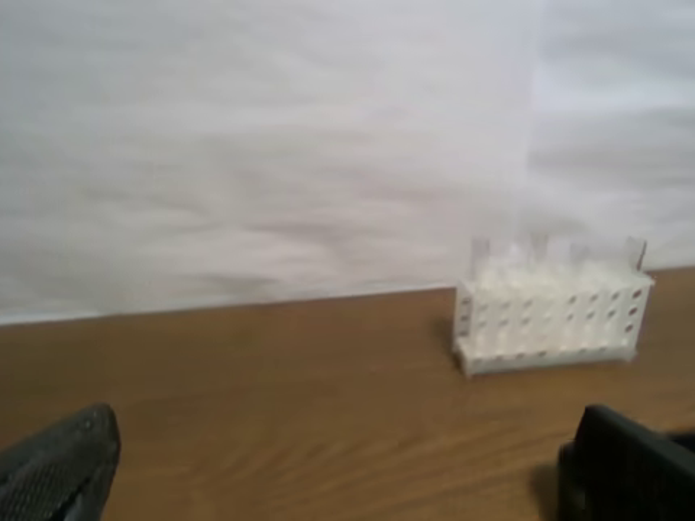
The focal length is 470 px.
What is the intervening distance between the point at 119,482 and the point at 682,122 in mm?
727

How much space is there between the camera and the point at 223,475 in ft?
1.217

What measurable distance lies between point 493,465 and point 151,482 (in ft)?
0.887

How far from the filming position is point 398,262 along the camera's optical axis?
62.0 centimetres

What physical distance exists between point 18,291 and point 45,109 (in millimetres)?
234

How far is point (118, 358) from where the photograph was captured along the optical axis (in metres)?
0.522

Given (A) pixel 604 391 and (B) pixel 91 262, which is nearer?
(A) pixel 604 391

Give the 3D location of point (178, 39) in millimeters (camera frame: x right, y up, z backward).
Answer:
(-178, 233, -492)

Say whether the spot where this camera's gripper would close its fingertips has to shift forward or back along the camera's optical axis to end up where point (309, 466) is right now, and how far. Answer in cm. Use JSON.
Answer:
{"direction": "forward", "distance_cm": 27.8}

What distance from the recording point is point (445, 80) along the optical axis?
0.535 metres

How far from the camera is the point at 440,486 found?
13.88 inches

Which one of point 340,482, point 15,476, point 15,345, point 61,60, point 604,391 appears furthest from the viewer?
point 15,345

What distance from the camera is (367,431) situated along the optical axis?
0.407 metres

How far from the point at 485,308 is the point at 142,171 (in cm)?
40.8

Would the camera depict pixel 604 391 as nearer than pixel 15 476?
No

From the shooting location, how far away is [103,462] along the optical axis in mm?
92

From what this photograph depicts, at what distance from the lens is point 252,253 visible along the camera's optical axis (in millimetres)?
594

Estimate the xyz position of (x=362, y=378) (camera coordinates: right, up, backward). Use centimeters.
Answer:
(1.6, -11.9, -47.5)

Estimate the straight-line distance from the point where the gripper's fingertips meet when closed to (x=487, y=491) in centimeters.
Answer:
30.3

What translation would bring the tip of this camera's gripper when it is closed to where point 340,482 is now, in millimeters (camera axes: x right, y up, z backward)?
(-5, -136, -264)

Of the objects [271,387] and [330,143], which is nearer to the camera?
[271,387]

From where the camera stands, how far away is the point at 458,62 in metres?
0.530

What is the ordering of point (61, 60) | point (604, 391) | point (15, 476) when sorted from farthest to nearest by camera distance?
1. point (61, 60)
2. point (604, 391)
3. point (15, 476)

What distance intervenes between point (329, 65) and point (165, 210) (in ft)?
0.837

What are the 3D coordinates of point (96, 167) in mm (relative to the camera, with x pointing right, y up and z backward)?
(-287, 107, -533)

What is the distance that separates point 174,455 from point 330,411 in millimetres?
139

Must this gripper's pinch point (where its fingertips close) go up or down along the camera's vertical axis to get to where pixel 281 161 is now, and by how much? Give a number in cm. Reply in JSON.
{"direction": "up", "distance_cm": 15.3}
